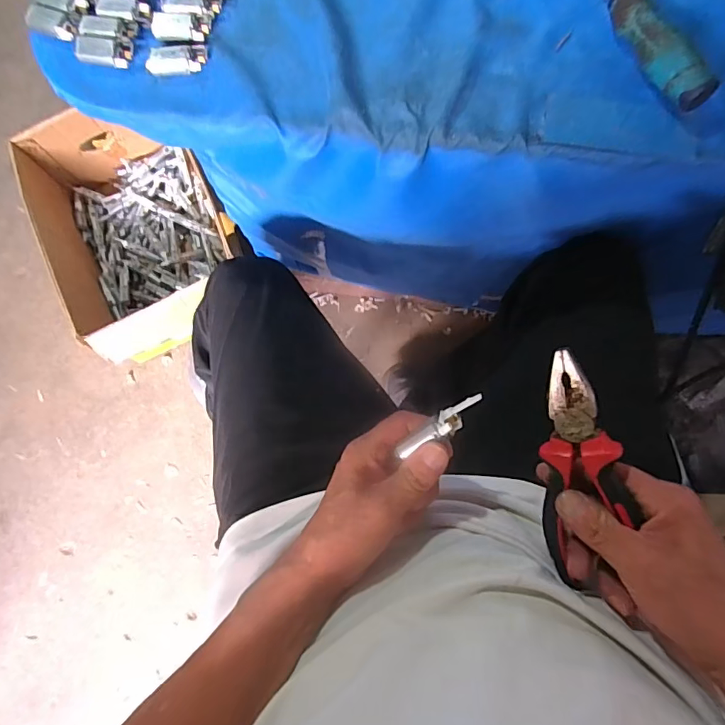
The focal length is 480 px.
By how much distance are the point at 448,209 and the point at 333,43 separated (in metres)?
0.186

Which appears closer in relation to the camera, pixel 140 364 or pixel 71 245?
pixel 71 245

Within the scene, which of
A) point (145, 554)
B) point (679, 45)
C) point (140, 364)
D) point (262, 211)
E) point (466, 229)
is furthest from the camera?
point (140, 364)

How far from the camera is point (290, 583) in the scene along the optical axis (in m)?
0.302

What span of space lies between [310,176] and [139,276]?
0.697 meters

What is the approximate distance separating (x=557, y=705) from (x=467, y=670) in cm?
4.4

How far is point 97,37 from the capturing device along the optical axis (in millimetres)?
390

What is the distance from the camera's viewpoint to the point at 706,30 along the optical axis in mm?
381

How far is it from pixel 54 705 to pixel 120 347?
674mm

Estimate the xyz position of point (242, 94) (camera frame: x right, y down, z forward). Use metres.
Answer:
(-0.095, -0.213, 0.385)

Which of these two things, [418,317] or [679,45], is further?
[418,317]

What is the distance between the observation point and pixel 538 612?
285 mm

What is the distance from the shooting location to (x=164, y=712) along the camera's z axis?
29.3 centimetres

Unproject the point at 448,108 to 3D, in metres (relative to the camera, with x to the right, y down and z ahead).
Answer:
(0.067, -0.197, 0.378)

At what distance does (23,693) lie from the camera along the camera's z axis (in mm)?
899

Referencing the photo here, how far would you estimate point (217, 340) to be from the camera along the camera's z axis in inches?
20.50

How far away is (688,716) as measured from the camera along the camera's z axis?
10.29 inches

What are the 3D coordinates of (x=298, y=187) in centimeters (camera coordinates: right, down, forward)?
(-6.3, -17.0, 47.2)

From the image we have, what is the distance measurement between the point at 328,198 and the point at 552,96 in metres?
0.216

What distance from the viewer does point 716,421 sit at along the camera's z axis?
844 millimetres

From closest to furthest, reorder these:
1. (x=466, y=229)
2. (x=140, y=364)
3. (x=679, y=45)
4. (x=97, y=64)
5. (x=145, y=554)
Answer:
(x=679, y=45)
(x=97, y=64)
(x=466, y=229)
(x=145, y=554)
(x=140, y=364)

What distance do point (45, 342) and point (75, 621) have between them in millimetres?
563
